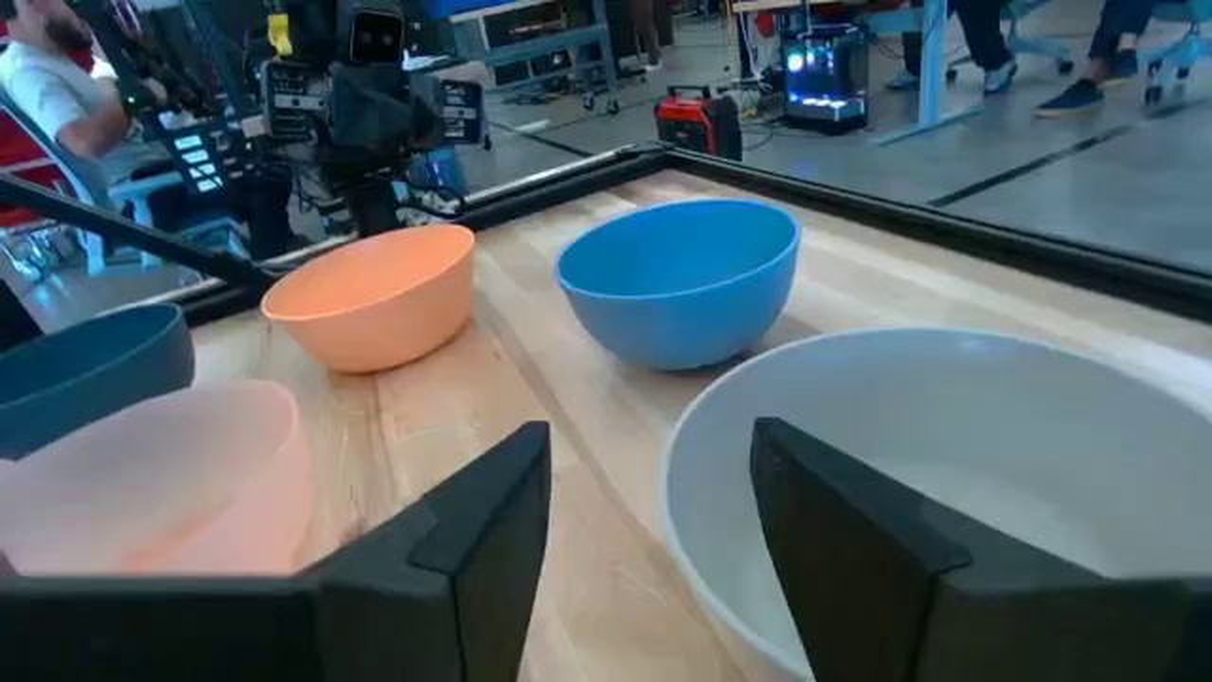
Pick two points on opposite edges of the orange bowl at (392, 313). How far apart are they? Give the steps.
Physical span ≈ 13.6 cm
Edge pixels: (288, 333), (473, 271)
Span in the image = √((473 − 288)² + (333 − 271)²) = 195 px
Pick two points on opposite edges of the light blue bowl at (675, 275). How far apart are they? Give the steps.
Physical span ≈ 13.8 cm
Edge pixels: (561, 284), (790, 284)
Span in the image = 790 − 561 = 229 px
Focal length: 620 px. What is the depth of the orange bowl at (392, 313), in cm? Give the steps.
Distance = focal length × physical span ÷ span in the image = 620 × 13.6 ÷ 195 = 43.2 cm
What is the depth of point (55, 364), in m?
0.477
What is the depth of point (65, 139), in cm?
182.3
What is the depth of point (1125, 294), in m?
0.340
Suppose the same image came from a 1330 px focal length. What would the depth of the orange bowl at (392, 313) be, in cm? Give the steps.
Distance = focal length × physical span ÷ span in the image = 1330 × 13.6 ÷ 195 = 92.8 cm
